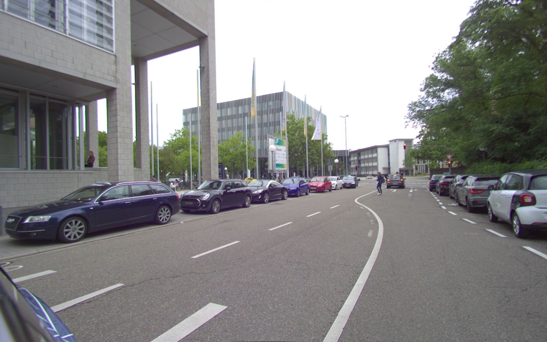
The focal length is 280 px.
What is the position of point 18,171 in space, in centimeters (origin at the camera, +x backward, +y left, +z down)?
(-1002, 884, 6)

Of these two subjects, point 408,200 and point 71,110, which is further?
point 408,200

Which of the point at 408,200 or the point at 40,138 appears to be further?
the point at 408,200

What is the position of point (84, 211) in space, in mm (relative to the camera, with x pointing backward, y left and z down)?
(-7338, 4778, 1025)

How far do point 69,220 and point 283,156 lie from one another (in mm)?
23060

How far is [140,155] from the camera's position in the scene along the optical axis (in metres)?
17.9

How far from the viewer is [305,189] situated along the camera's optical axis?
2319 centimetres

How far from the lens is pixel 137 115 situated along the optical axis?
17.9 meters

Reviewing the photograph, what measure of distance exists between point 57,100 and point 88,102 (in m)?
1.09

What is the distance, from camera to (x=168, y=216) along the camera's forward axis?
32.2 ft

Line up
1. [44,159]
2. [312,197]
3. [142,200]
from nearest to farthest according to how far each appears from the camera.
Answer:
[142,200], [44,159], [312,197]

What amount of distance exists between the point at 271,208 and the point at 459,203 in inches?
350

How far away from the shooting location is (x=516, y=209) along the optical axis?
684 cm

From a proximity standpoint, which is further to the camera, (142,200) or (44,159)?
(44,159)

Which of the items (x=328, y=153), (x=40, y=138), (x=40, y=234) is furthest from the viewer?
(x=328, y=153)

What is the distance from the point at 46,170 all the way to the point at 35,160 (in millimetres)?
2798

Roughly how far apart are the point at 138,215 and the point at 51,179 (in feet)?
16.3

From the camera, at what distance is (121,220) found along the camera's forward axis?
8.23 metres

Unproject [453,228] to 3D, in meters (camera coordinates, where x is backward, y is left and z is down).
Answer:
(-7.86, -5.10, 1.56)

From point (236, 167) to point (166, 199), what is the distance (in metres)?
44.7

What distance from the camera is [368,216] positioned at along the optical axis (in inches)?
410

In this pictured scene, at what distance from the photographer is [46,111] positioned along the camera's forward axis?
43.8 ft

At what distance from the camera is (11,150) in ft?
36.5
